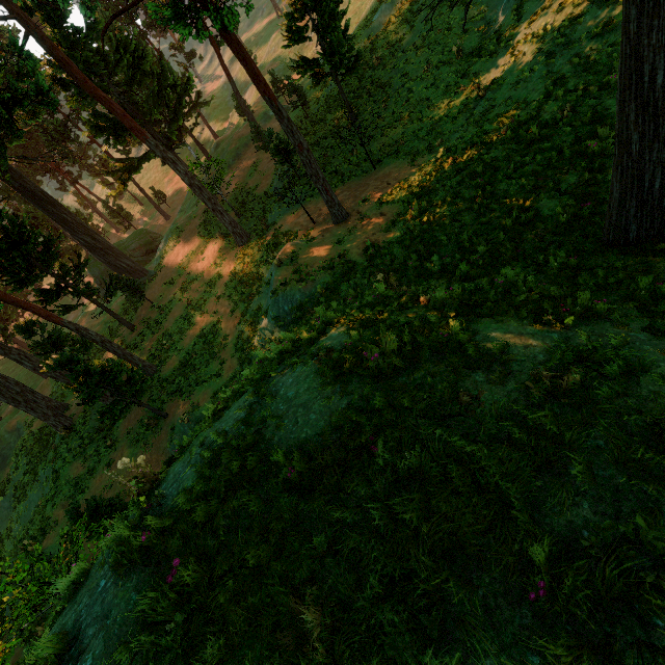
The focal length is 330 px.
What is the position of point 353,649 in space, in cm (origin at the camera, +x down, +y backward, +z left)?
(229, -239, -15)

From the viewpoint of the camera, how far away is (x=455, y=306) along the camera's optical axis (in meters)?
5.77

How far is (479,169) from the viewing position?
10.9m

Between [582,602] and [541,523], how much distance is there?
47cm

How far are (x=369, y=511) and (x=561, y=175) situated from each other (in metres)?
10.3

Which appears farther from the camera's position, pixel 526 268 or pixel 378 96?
pixel 378 96

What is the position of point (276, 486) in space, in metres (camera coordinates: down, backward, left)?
(1.70, -3.67, 0.61)

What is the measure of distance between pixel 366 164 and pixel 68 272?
22.8 metres

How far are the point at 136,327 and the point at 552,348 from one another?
29.9 m

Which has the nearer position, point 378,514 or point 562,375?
point 378,514

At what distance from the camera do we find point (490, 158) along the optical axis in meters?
11.4

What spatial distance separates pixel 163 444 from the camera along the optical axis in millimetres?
17469

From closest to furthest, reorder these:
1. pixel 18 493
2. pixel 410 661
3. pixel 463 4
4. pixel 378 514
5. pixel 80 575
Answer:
pixel 410 661, pixel 378 514, pixel 80 575, pixel 463 4, pixel 18 493

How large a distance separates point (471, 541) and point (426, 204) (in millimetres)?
12005

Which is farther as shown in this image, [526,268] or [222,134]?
[222,134]

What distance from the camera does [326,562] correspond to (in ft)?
9.36

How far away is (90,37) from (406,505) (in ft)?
119

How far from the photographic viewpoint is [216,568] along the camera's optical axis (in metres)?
3.26

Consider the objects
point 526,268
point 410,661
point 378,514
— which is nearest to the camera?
point 410,661

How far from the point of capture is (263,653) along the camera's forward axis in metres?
2.64

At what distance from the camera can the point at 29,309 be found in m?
17.0

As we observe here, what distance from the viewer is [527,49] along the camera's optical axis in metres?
12.9

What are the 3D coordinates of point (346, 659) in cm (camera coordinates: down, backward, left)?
(224, -228, -10)
